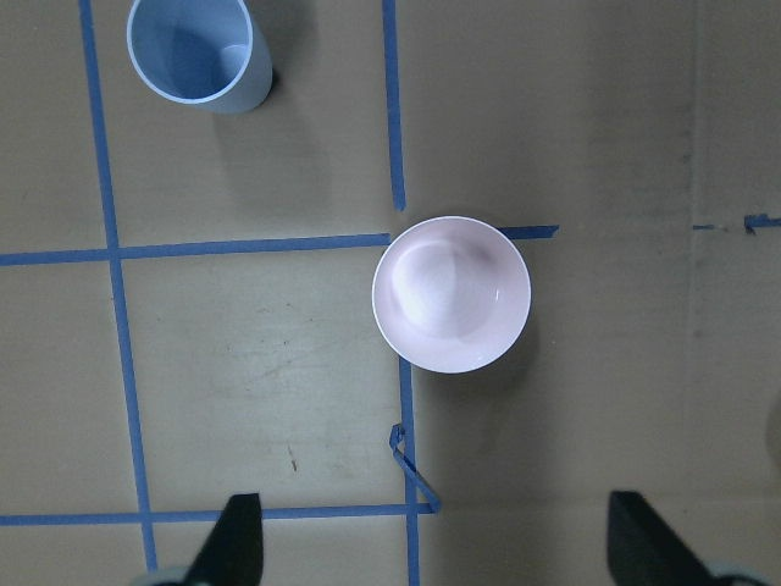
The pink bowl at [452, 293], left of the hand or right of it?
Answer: Right
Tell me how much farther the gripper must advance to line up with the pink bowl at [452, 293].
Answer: 31.2cm
